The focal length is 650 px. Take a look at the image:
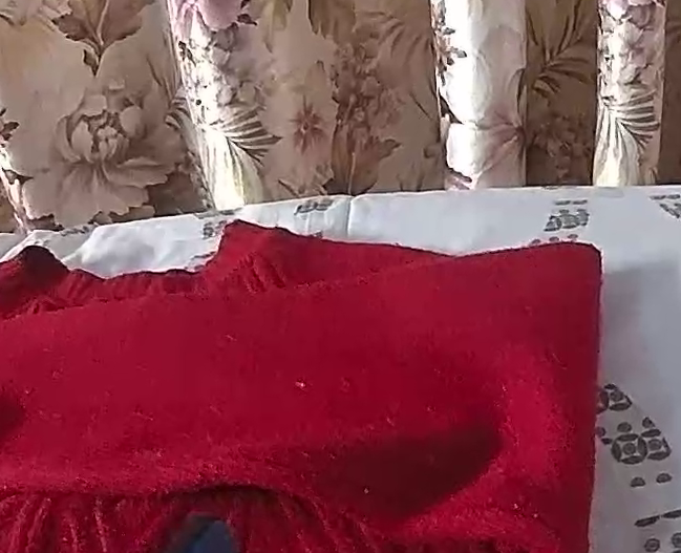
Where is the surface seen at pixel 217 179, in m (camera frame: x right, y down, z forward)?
(-0.104, -0.080, 0.531)

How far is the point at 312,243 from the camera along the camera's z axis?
0.32 m

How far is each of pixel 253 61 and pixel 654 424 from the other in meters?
0.38

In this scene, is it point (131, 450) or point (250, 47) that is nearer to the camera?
point (131, 450)

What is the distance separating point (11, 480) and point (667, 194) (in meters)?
0.36

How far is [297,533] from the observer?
0.589 ft

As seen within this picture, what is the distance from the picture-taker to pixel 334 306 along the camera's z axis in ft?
0.82

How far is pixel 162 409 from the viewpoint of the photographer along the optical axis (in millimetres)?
221

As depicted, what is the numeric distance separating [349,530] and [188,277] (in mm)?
186

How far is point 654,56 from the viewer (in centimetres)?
39.4

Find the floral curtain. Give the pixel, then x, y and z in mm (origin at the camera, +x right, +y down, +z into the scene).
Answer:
(496, 3), at (96, -186, 400)

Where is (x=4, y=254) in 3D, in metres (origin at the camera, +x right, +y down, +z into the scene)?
(-0.251, -0.021, 0.433)

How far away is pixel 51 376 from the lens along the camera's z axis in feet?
0.82

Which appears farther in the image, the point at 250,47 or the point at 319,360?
the point at 250,47

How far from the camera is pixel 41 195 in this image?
57.3 cm

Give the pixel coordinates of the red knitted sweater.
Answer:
[200, 506]

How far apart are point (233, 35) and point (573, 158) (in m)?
0.31

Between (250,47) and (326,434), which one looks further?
(250,47)

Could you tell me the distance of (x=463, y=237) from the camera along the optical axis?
328mm
